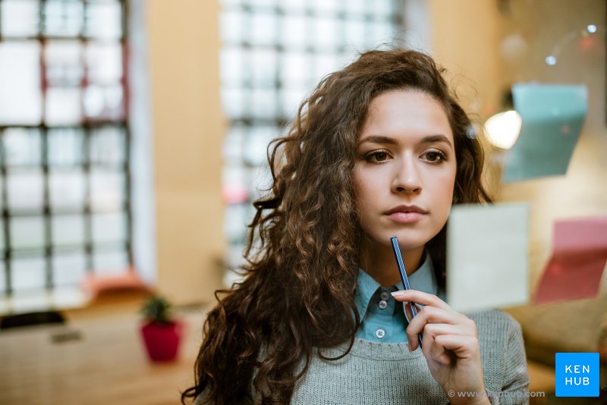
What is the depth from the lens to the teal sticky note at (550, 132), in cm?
69.5
